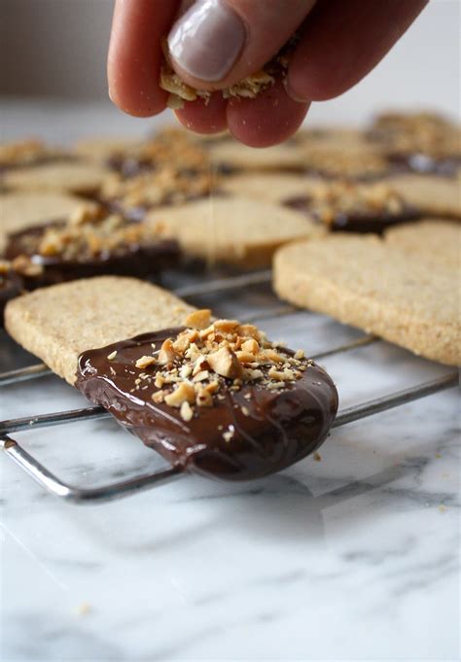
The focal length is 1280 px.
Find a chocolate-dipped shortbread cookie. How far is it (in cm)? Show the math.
Position in the image: (181, 374)
Edges: (9, 304), (324, 438)
Apparent size = √((324 − 9)² + (438 − 304)²) = 342 px
True size ≈ 5.6 cm
Distance = focal length × true size ÷ apparent size = 1280 × 5.6 ÷ 342 = 21.0 cm
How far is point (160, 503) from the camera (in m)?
0.21
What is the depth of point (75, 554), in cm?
19.6
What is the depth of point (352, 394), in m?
0.25
